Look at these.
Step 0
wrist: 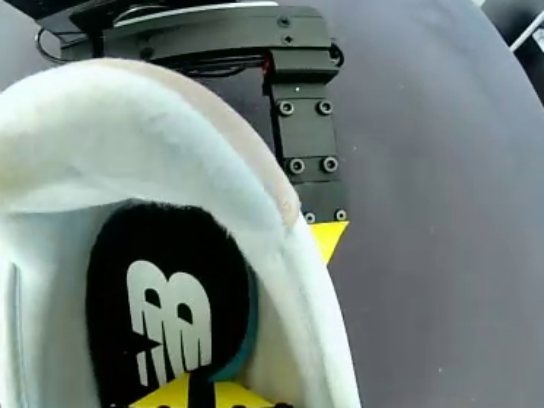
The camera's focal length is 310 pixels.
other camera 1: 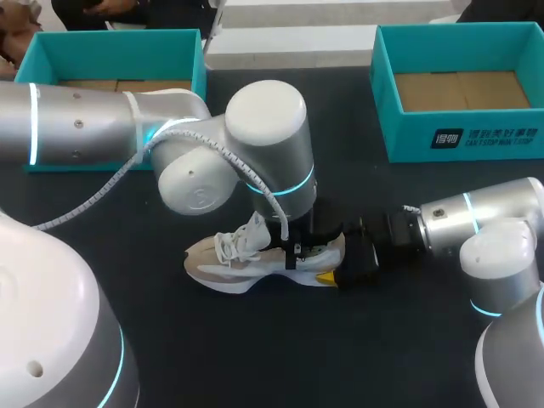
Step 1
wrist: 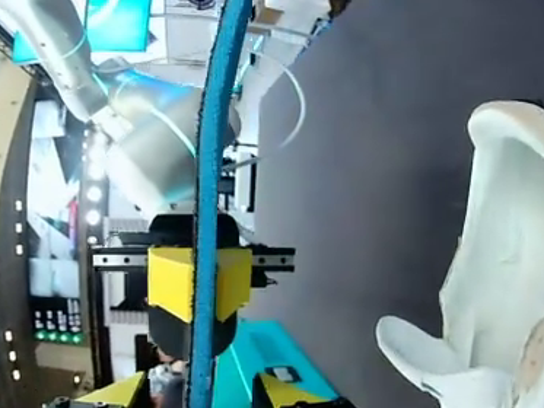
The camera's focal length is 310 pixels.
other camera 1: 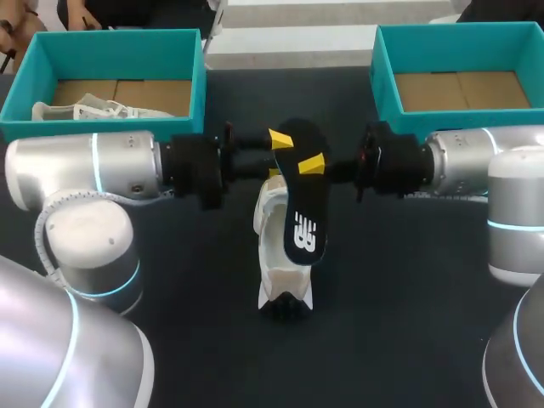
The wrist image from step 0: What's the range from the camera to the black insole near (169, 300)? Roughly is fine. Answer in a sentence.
That's 0.09 m.
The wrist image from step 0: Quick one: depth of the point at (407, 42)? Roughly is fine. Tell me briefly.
Looks like 0.21 m.
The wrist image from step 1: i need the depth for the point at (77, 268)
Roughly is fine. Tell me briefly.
Maybe 5.38 m.
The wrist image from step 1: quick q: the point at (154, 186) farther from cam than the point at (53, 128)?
no
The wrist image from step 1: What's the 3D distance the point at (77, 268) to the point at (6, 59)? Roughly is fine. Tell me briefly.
About 4.73 m.
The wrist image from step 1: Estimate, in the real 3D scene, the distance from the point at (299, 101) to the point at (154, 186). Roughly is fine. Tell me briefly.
Just about 0.46 m.
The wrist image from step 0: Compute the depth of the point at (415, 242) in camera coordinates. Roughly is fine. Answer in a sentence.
The point at (415, 242) sits about 0.16 m away.
